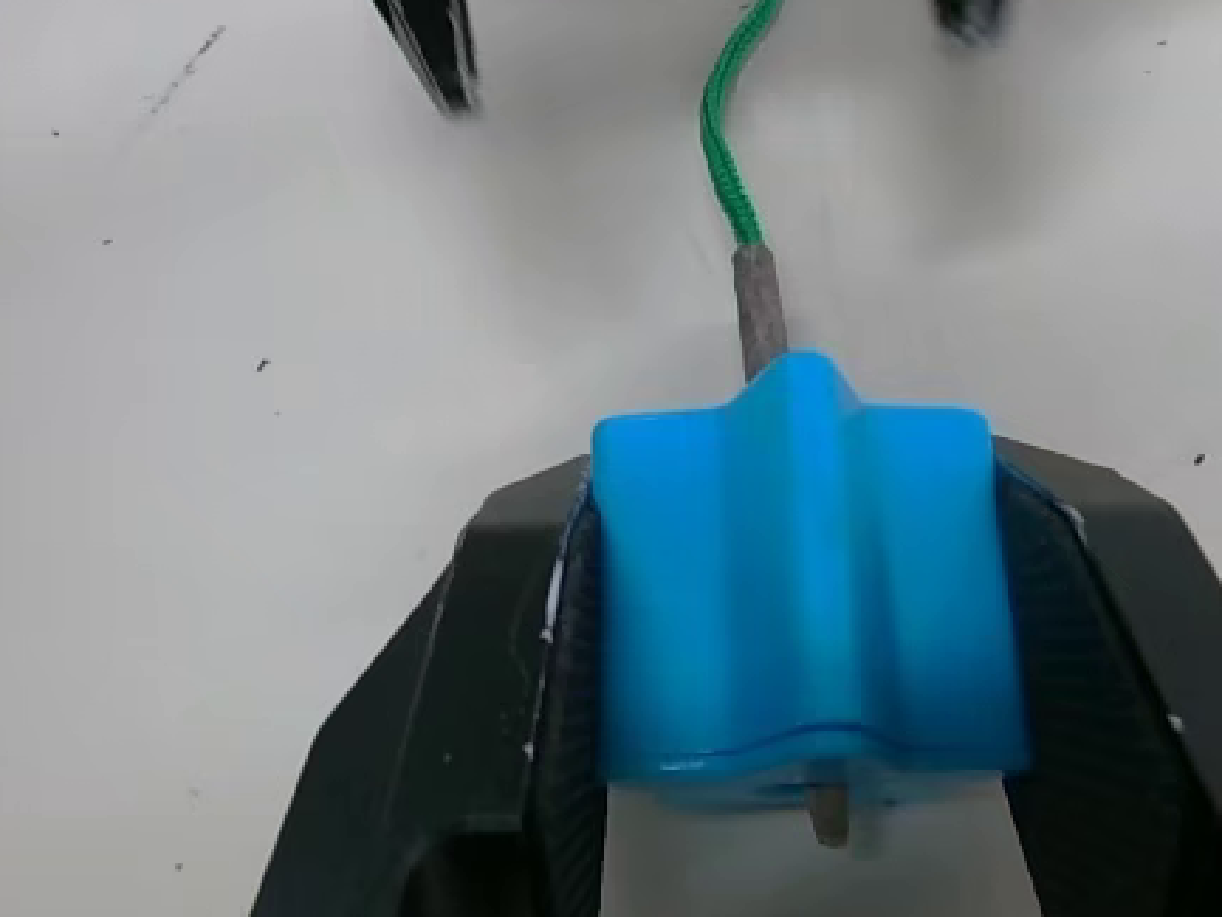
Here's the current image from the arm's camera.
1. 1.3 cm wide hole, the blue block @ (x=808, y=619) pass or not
no
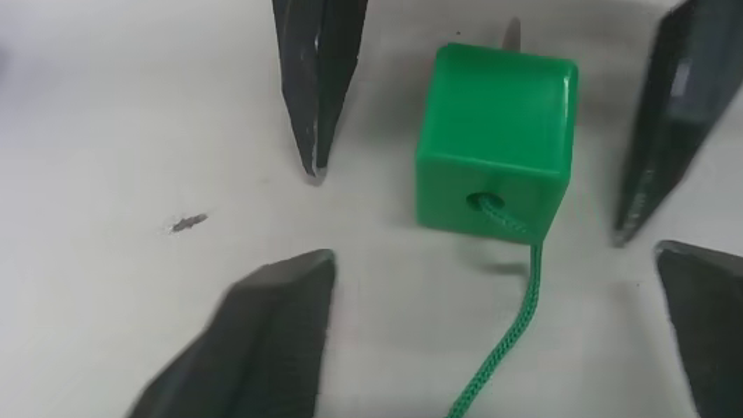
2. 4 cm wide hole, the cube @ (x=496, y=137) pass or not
yes
